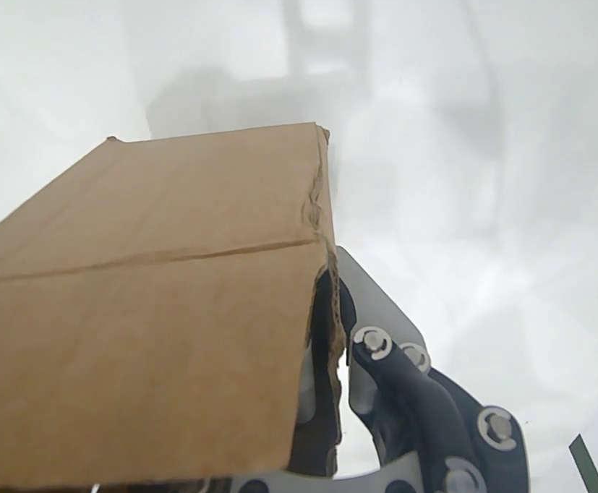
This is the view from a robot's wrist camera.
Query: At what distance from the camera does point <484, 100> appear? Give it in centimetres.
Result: 14.4 cm
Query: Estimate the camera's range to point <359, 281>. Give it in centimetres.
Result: 11.0 cm
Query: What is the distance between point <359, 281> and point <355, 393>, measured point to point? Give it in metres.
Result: 0.036 m
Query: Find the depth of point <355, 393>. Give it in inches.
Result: 3.4 in
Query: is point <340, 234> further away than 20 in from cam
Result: no
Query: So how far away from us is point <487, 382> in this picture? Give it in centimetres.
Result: 26.4 cm
